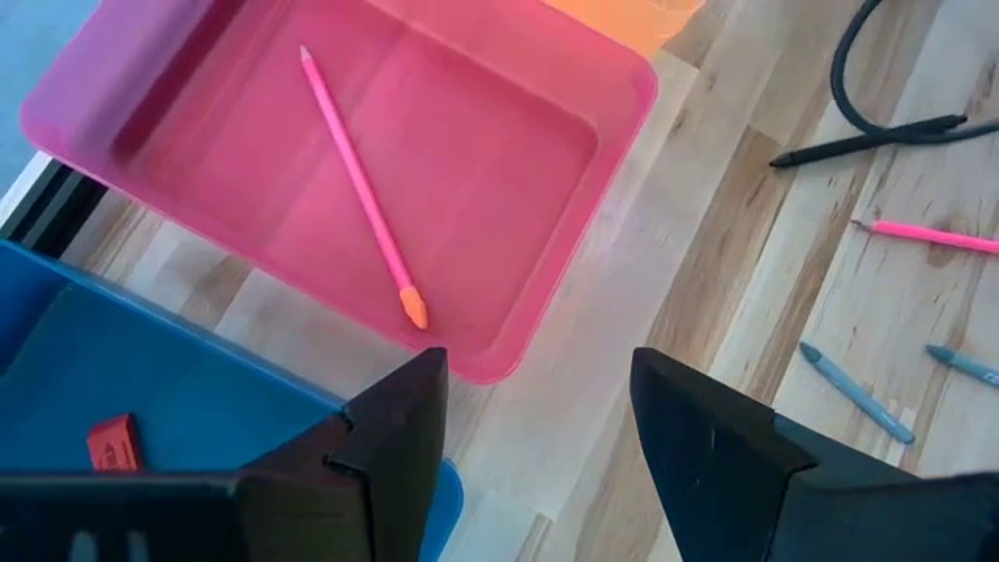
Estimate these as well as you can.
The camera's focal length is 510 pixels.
From the wrist cam's viewpoint, getting the tool on the red eraser at pixel (110, 442) means going down.
The fingertips would draw level with the red eraser at pixel (110, 442) after a forward move of 12 centimeters.
Laterally, the pink pencil at pixel (362, 192) lies away from the gripper tips by 9 centimeters to the left.
The TCP must translate sideways to align with the red eraser at pixel (110, 442), by 22 centimeters to the left.
Moving straight along its axis, the tool tip reaches the level of the pink pencil at pixel (362, 192) after 20 centimeters.
